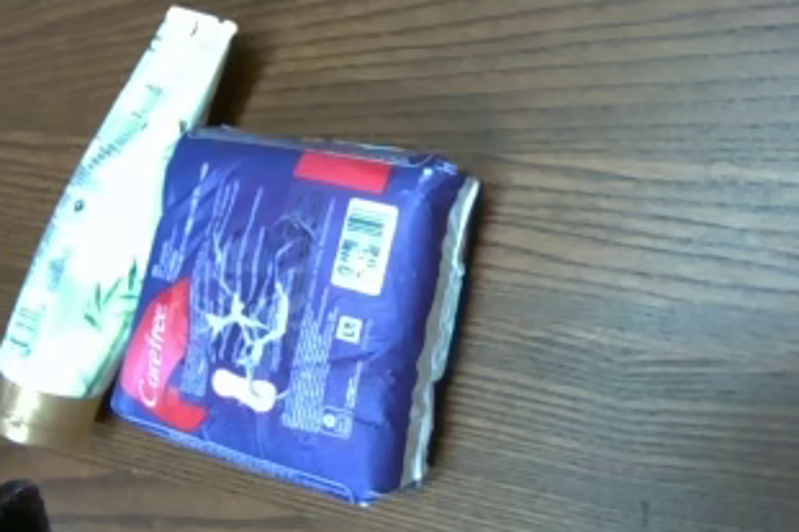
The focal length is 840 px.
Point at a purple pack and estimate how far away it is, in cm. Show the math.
Location: (283, 368)
Opposite edges: (261, 470), (327, 142)
Size in pixels = sqrt((327 - 261)^2 + (470 - 142)^2) = 335 px
Actual size: about 12.5 cm
Distance from the camera = focal length * actual size / size in pixels = 840 * 12.5 / 335 = 31.3 cm
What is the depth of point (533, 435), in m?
0.332
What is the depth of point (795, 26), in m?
0.309
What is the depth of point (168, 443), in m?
0.397
